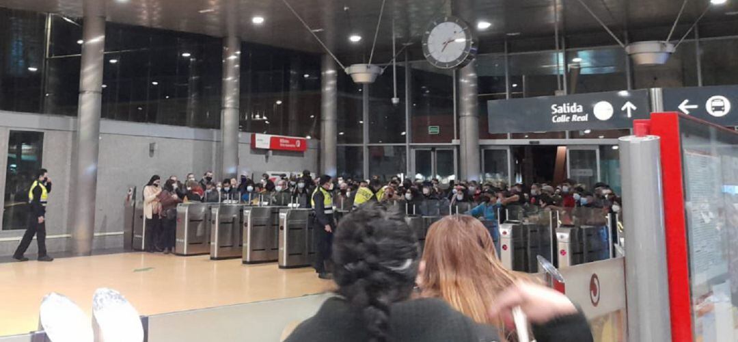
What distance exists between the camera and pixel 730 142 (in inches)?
82.6

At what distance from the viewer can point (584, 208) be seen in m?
8.00

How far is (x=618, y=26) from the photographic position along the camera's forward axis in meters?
12.3

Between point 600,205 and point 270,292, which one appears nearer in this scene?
point 270,292

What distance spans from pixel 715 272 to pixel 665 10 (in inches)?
454

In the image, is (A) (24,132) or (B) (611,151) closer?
(A) (24,132)

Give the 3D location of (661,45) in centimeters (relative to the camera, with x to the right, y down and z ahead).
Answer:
(479, -206, 786)

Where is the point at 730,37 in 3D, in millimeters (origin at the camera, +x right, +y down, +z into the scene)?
(9281, -3415, 12328)

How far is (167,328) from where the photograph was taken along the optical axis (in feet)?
5.96

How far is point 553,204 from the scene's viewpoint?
974 centimetres

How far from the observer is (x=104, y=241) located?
1144cm

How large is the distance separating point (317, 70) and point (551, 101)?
11167 millimetres

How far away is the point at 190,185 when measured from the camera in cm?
1134

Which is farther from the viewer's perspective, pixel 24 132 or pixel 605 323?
pixel 24 132

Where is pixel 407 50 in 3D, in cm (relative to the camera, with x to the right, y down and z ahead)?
(122, -380, 1510)

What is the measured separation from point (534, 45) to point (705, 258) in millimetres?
13496

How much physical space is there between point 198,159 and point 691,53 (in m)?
13.5

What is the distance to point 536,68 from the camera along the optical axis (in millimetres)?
14023

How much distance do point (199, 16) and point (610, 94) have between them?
30.5ft

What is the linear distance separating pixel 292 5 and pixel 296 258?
214 inches

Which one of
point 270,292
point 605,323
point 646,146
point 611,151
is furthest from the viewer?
point 611,151

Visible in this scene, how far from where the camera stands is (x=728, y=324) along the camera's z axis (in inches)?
78.0

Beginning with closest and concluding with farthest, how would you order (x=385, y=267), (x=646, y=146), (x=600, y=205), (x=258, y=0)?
(x=385, y=267) < (x=646, y=146) < (x=600, y=205) < (x=258, y=0)
